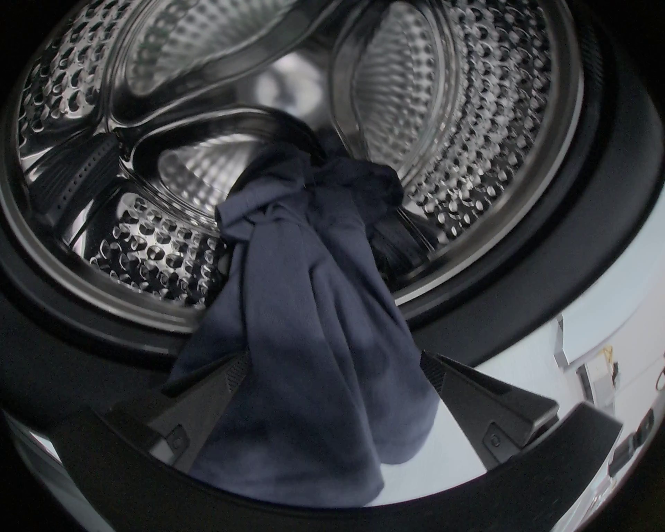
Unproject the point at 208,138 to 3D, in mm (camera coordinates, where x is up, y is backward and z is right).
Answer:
(161, -169, -156)

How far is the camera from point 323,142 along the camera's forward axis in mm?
208

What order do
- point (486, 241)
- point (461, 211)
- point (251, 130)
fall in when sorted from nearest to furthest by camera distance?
1. point (486, 241)
2. point (251, 130)
3. point (461, 211)

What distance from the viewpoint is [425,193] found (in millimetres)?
279

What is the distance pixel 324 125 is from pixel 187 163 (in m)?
0.196

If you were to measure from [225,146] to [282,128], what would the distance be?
0.081 meters

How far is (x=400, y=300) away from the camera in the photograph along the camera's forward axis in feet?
0.475

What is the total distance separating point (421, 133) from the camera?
10.65 inches

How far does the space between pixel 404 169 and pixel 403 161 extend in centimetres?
1.6

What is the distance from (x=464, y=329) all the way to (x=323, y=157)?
24.9 centimetres

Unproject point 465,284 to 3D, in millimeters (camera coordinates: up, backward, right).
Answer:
(-16, -122, 106)

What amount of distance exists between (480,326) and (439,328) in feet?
0.105

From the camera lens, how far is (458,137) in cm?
21.2

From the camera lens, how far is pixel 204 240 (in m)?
0.255

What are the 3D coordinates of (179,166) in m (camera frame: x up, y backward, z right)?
(0.138, -0.184, -0.212)

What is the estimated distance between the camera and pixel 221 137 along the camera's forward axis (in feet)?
0.578

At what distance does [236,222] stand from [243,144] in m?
0.154

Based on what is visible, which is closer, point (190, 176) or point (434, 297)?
point (434, 297)

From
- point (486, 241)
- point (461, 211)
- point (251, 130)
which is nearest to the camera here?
point (486, 241)

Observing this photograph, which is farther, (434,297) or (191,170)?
(191,170)

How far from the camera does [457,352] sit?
0.350ft

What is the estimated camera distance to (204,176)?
0.220m

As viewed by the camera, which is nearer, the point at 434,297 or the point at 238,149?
the point at 434,297
